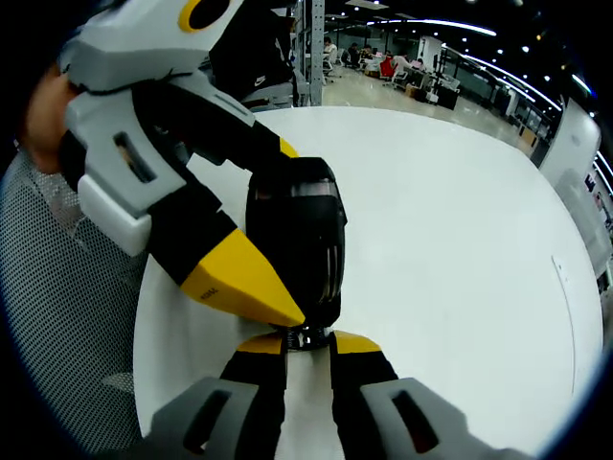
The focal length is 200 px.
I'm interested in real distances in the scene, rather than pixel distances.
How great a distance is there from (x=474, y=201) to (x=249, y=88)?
868 millimetres

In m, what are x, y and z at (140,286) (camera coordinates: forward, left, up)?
(0.147, 0.172, -0.050)

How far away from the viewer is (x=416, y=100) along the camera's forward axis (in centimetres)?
308.3

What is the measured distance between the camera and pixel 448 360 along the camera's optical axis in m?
0.104

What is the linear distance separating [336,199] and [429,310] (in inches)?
4.65

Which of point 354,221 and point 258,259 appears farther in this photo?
point 354,221

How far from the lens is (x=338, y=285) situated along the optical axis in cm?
9.3

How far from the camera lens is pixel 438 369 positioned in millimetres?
102

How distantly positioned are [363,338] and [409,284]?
0.074m

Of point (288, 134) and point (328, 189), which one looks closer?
point (328, 189)

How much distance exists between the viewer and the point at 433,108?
112.77 inches

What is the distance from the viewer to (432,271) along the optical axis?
150mm

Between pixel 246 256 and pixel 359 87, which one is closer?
pixel 246 256

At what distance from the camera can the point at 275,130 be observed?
301 mm

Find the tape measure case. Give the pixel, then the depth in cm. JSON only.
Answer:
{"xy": [299, 240], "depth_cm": 8.3}

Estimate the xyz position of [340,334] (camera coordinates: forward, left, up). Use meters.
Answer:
(0.100, -0.017, -0.053)

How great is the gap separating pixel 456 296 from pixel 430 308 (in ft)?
0.103

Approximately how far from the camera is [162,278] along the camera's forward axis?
0.145 metres
